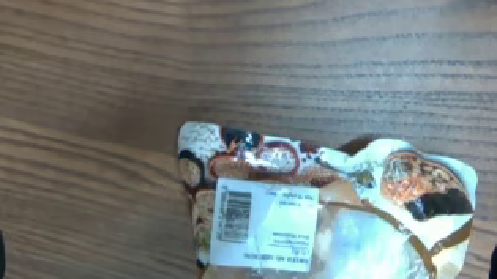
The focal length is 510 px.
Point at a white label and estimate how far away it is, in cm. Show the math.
Position in the image: (264, 213)
Opposite edges: (213, 221), (315, 231)
Size in the image = √((315 − 213)² + (231 − 221)²) = 102 px
Physical size ≈ 4.9 cm
Distance = focal length × physical size / size in the image = 510 × 4.9 / 102 = 24.5 cm
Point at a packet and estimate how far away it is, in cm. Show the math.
Position in the image: (330, 229)
Opposite edges: (194, 235), (469, 235)
Size in the image = 469 − 194 = 275 px
Physical size ≈ 13.2 cm
Distance = focal length × physical size / size in the image = 510 × 13.2 / 275 = 24.5 cm
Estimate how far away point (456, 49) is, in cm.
27.6
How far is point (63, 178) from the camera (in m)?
0.280
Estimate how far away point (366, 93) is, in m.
0.277
